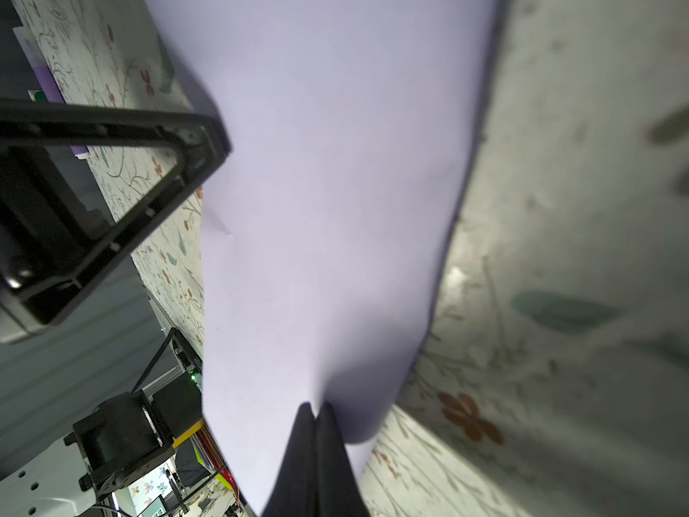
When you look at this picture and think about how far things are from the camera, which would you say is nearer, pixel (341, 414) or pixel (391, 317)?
pixel (391, 317)
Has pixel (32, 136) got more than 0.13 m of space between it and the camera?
No.
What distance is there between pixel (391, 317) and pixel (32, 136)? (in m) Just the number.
0.101
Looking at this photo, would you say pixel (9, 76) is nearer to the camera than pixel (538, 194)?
No.
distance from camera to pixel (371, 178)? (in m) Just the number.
0.060
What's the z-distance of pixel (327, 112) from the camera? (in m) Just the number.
0.058
